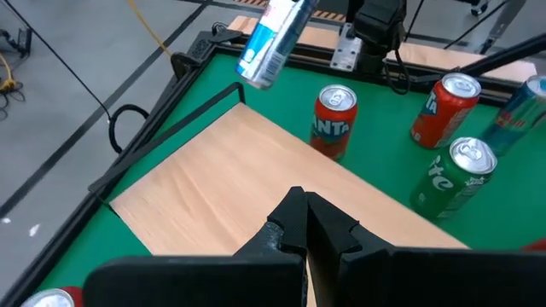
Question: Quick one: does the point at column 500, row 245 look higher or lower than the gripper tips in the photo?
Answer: In the photo, the point at column 500, row 245 appears lower than the gripper tips.

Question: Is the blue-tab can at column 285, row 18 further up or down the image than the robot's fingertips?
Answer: In the image, the blue-tab can at column 285, row 18 appears further up.

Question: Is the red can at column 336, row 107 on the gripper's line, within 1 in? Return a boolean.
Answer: false

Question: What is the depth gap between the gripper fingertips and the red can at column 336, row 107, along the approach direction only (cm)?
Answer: Roughly 29.6 cm.

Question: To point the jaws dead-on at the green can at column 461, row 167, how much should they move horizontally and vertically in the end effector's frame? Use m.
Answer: It's 0.215 m right and 0.071 m down in the gripper's frame.

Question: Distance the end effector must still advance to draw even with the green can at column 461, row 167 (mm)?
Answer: About 211 mm along the axis.

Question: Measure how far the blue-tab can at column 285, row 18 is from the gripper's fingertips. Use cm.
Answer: 26.4 cm.

